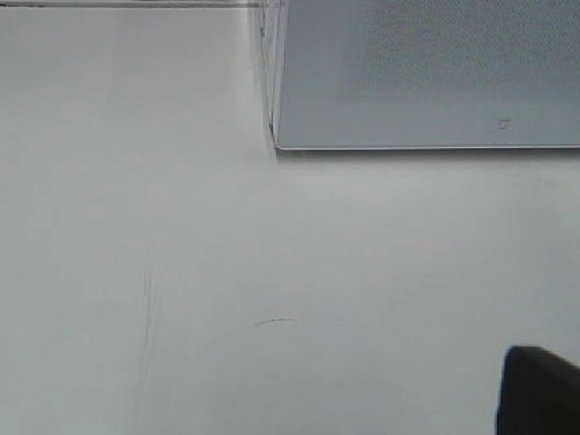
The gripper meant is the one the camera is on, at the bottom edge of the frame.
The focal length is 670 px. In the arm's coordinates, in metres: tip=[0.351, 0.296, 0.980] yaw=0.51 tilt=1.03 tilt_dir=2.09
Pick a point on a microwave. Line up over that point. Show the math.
Microwave: pixel (467, 42)
Where the gripper would land: below the image
Error right in the image ~ 0.166 m
Error up in the image ~ 0.350 m
Image right, in the arm's axes = (cos(yaw), sin(yaw)) = (cos(0.51), sin(0.51)) = (0.873, 0.488)
Image up, in the arm's axes = (-sin(yaw), cos(yaw)) = (-0.488, 0.873)
Move = error right * image right + error up * image up = 0.166 * (0.873, 0.488) + 0.350 * (-0.488, 0.873) = (-0.026, 0.387) m
Target = tip + move = (0.351, 0.296) + (-0.026, 0.387) = (0.325, 0.683) m
Length of the move = sqrt((-0.026)**2 + 0.387**2) = 0.388 m
Lined up before moving (within 0.02 m)? 0.388 >= 0.02, so no
